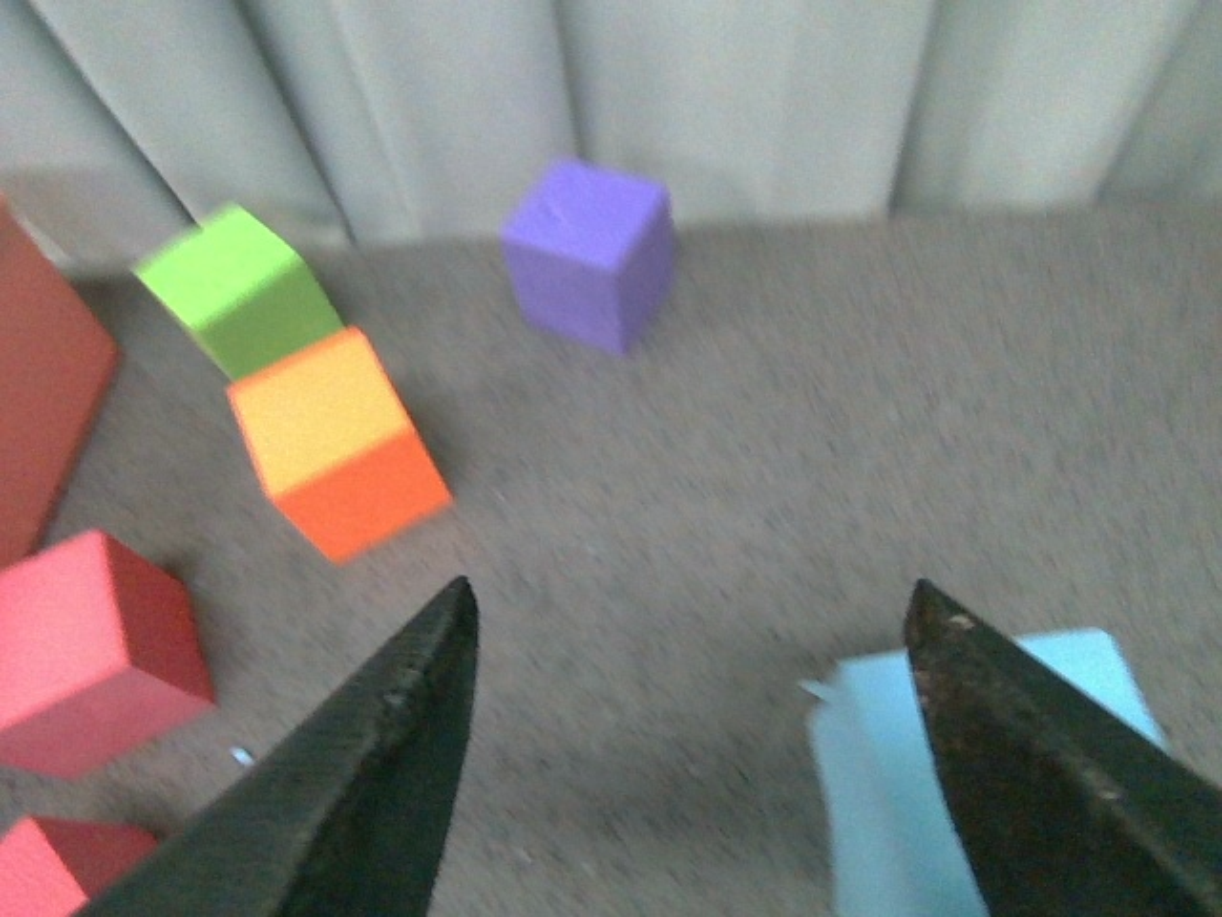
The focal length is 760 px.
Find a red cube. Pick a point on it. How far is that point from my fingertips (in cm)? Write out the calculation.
Where the fingertips would meet: at (686, 608), depth ≈ 10.2 cm
Red cube: at (104, 669), depth ≈ 24.8 cm
Ahead = object depth - fingertip depth = 24.8 - 10.2 = 14.6 cm
Right of the fingertips ≈ -17.7 cm
Down from the fingertips ≈ 4.7 cm
Distance = √(ahead² + right² + down²) = √(14.6² + (-17.7)² + 4.7²) = 23.4 cm
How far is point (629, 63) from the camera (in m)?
0.365
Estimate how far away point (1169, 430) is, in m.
0.344
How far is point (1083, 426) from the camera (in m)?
0.348
